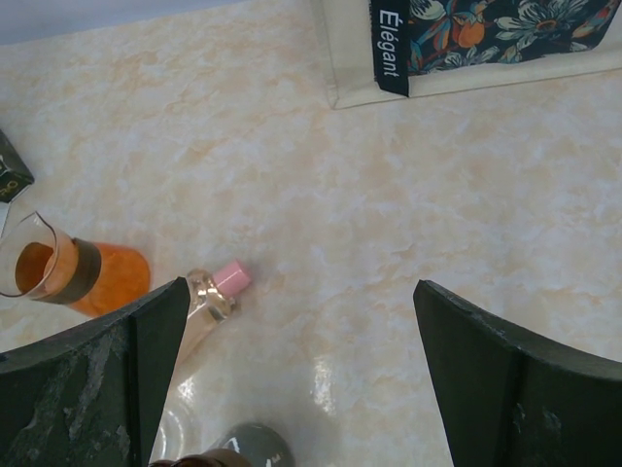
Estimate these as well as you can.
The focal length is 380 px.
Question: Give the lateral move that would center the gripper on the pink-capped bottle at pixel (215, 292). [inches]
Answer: 3.6 to the left

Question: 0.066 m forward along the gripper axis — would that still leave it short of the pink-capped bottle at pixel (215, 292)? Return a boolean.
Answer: True

